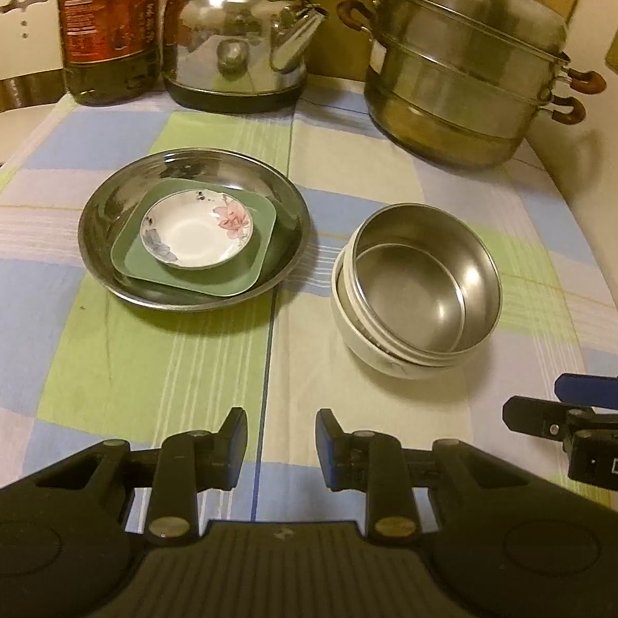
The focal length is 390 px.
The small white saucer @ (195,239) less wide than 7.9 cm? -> no
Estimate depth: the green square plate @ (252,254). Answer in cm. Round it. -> Somewhere near 35 cm.
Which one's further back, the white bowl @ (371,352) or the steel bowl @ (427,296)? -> The steel bowl, I'd say.
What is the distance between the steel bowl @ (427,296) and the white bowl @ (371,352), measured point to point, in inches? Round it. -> ~3 in
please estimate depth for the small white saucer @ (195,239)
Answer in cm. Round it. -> It's 36 cm away.
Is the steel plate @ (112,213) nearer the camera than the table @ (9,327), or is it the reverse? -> Looks like the table.
